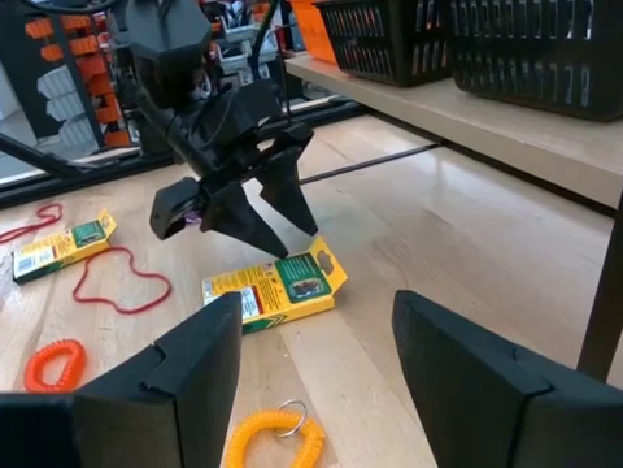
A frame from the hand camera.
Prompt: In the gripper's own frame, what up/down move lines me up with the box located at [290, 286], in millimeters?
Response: down 97

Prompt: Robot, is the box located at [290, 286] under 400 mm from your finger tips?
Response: yes

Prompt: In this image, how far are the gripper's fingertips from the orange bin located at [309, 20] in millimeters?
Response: 355

